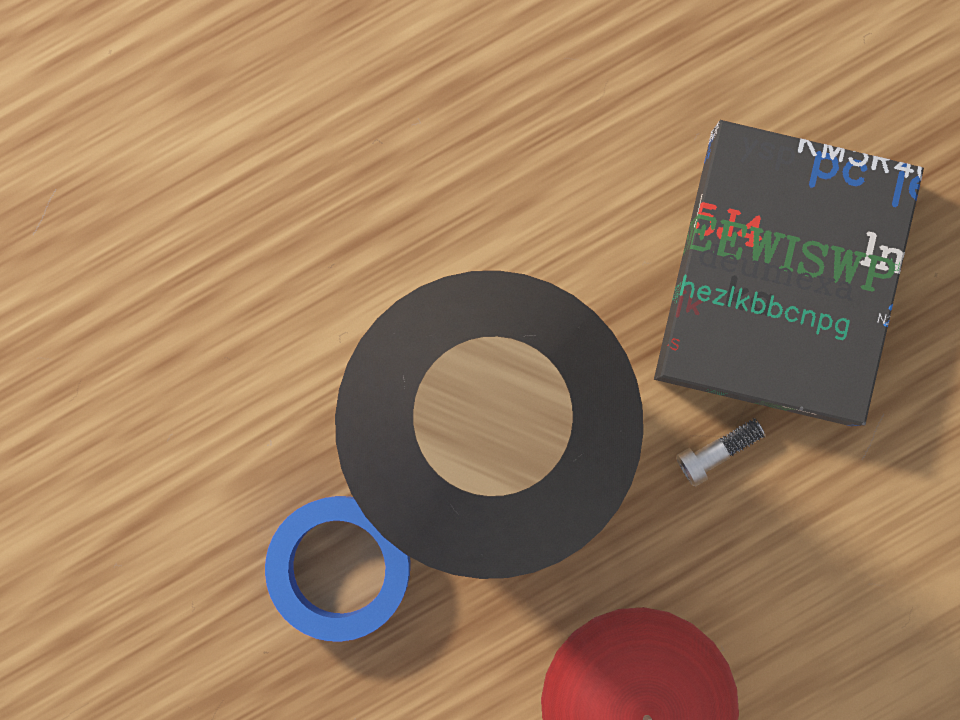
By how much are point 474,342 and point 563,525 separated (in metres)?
0.105

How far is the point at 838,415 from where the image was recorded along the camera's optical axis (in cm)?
64.8

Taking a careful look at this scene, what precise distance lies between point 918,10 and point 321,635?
29.3cm

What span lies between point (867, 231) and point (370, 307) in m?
0.168

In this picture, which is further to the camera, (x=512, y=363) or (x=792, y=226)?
(x=792, y=226)

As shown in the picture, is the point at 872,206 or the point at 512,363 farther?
the point at 872,206

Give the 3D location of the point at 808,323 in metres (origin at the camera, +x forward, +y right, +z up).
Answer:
(0.650, 0.107, 0.012)

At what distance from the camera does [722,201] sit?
651 millimetres

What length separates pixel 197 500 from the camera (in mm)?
673

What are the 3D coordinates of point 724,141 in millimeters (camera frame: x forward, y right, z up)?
(652, 80, 72)

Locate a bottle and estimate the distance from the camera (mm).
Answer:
(489, 424), 374 mm

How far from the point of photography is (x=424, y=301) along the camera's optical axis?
1.573 feet

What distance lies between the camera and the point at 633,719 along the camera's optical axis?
0.612 metres

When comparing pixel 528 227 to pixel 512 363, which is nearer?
pixel 512 363

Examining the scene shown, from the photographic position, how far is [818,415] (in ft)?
2.150

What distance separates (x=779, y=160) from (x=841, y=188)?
0.022 metres

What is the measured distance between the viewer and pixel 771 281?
650 millimetres

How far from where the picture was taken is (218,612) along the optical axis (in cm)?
67.2
